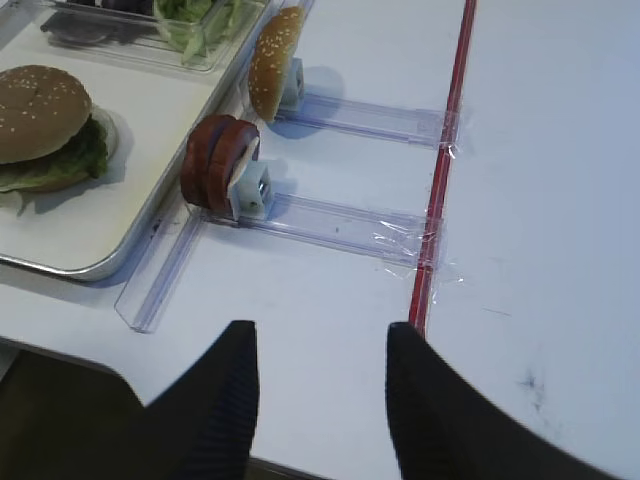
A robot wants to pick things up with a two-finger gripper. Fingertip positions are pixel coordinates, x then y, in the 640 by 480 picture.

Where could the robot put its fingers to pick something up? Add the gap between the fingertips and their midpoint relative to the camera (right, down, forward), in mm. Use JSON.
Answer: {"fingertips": [[164, 184], [279, 159]], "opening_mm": 79, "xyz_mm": [-68, -36, 333]}

